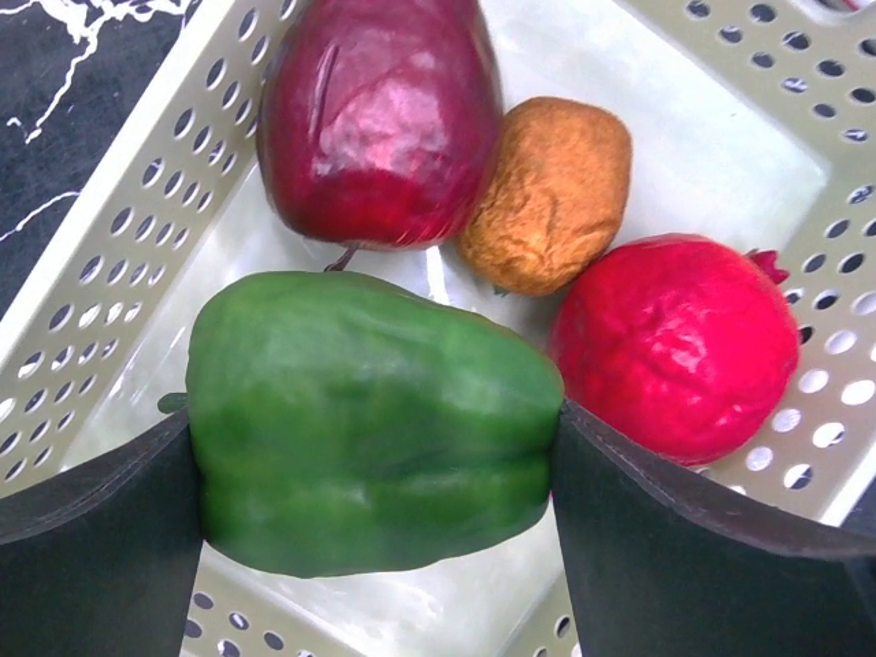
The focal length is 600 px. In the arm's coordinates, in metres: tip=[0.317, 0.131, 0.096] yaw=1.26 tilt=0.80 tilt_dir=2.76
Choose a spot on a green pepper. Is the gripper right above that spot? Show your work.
Green pepper: pixel (375, 403)
Spot straight below the gripper: (359, 404)
Error right in the picture ≈ 0.001 m
Error up in the picture ≈ 0.007 m
Picture right, in the arm's axes = (cos(yaw), sin(yaw)) = (cos(1.26), sin(1.26)) = (0.306, 0.952)
Picture up, in the arm's axes = (-sin(yaw), cos(yaw)) = (-0.952, 0.306)
Move = error right * picture right + error up * picture up = 0.001 * (0.306, 0.952) + 0.007 * (-0.952, 0.306) = (-0.006, 0.003) m
Target = tip + move = (0.317, 0.131) + (-0.006, 0.003) = (0.311, 0.134) m
Distance to move = sqrt((-0.006)^2 + 0.003^2) = 0.007 m
Lined up (within 0.02 m)? 0.007 < 0.02, so yes
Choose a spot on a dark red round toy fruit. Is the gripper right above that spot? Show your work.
Dark red round toy fruit: pixel (674, 331)
Spot straight below the gripper: (359, 404)
Error right in the picture ≈ 0.088 m
Error up in the picture ≈ 0.016 m
Picture right, in the arm's axes = (cos(yaw), sin(yaw)) = (cos(1.26), sin(1.26)) = (0.306, 0.952)
Picture up, in the arm's axes = (-sin(yaw), cos(yaw)) = (-0.952, 0.306)
Move = error right * picture right + error up * picture up = 0.088 * (0.306, 0.952) + 0.016 * (-0.952, 0.306) = (0.012, 0.089) m
Target = tip + move = (0.317, 0.131) + (0.012, 0.089) = (0.329, 0.220) m
Distance to move = sqrt(0.012^2 + 0.089^2) = 0.090 m
Lined up (within 0.02 m)? 0.090 >= 0.02, so no
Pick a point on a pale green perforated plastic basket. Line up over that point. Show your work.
Pale green perforated plastic basket: pixel (787, 101)
Spot straight below the gripper: (359, 404)
Error right in the picture ≈ 0.160 m
Error up in the picture ≈ 0.097 m
Picture right, in the arm's axes = (cos(yaw), sin(yaw)) = (cos(1.26), sin(1.26)) = (0.306, 0.952)
Picture up, in the arm's axes = (-sin(yaw), cos(yaw)) = (-0.952, 0.306)
Move = error right * picture right + error up * picture up = 0.160 * (0.306, 0.952) + 0.097 * (-0.952, 0.306) = (-0.043, 0.182) m
Target = tip + move = (0.317, 0.131) + (-0.043, 0.182) = (0.274, 0.313) m
Distance to move = sqrt((-0.043)^2 + 0.182^2) = 0.187 m
Lined up already (within 0.02 m)? 0.187 >= 0.02, so no
